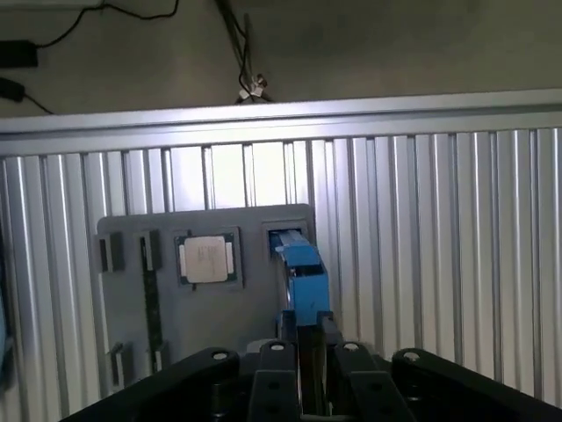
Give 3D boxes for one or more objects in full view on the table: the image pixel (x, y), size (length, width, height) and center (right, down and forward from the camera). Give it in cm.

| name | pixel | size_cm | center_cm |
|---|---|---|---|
| gray plastic tray | [241, 310] | [20.1, 15.6, 3.2] | [-6.8, 7.8, 32.0] |

